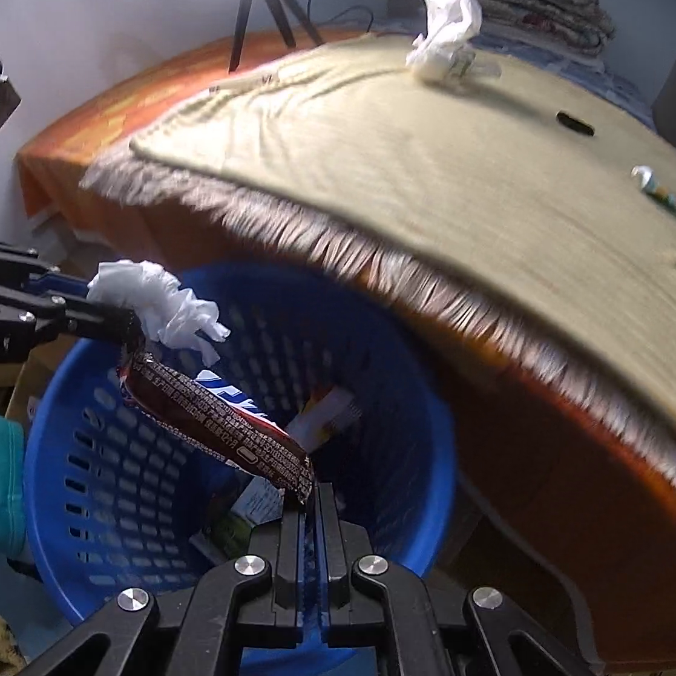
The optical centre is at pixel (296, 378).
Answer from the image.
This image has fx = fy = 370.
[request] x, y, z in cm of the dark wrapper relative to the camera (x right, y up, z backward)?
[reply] (-1.6, -1.5, -11.0)
